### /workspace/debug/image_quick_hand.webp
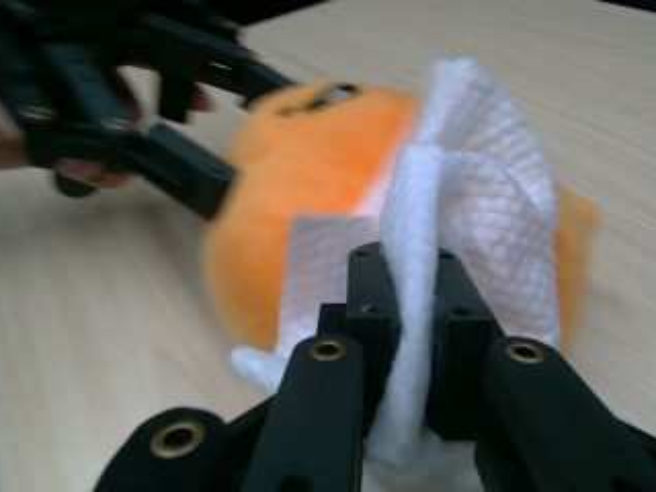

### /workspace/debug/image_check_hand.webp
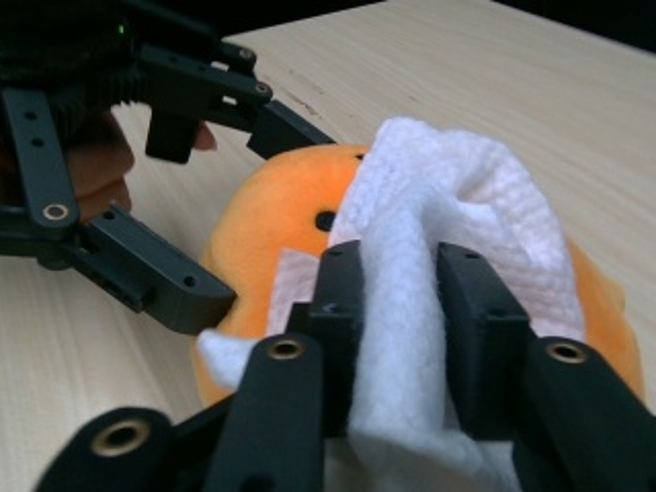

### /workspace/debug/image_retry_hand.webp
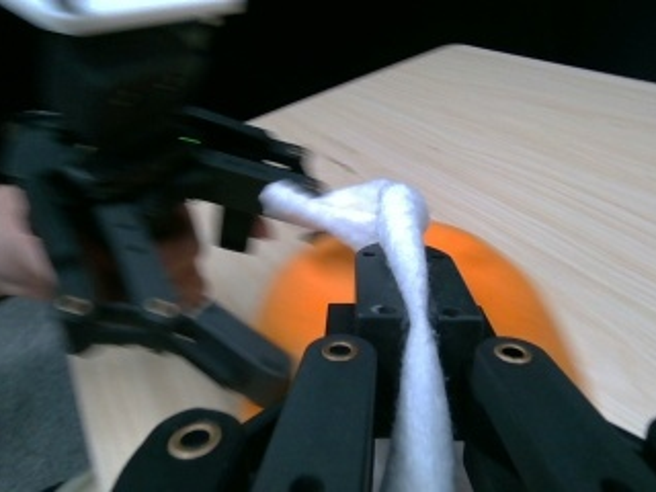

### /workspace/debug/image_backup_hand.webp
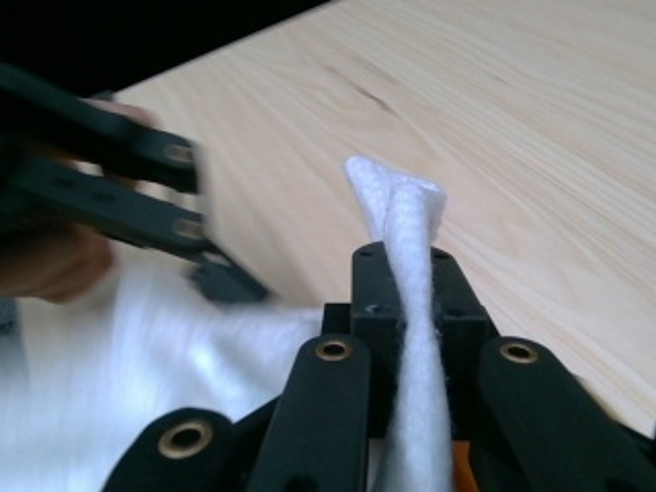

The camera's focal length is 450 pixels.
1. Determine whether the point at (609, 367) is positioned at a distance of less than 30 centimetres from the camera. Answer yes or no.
Yes.
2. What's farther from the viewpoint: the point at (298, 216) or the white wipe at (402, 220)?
The point at (298, 216).
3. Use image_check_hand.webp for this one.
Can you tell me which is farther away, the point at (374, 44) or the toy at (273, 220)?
The point at (374, 44).
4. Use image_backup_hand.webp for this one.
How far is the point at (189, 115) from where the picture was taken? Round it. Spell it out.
Thirty-six centimetres.
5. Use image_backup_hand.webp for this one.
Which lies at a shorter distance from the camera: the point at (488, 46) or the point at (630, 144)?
The point at (630, 144).
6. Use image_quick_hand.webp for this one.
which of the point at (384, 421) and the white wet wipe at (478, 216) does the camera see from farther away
The white wet wipe at (478, 216).
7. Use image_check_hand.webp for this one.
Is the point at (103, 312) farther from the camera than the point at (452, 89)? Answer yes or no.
No.
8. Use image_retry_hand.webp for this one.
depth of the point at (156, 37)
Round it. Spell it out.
Fifteen centimetres.
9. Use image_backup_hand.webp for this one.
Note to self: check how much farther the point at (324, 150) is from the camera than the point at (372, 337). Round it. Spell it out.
Twenty-three centimetres.
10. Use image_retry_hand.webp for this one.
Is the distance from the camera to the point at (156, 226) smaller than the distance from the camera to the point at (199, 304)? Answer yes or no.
No.
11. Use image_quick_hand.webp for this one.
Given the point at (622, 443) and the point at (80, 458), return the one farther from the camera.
The point at (80, 458).
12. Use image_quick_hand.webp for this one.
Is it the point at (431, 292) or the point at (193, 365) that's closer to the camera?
The point at (431, 292).
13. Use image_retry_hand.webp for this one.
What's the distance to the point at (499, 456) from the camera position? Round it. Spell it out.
Six centimetres.
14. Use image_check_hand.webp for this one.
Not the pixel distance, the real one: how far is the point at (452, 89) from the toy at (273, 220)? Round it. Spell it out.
Thirty-two centimetres.
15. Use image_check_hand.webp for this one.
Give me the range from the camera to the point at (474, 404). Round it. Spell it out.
Seven centimetres.
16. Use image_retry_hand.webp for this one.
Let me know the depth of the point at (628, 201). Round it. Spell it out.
Thirty-two centimetres.
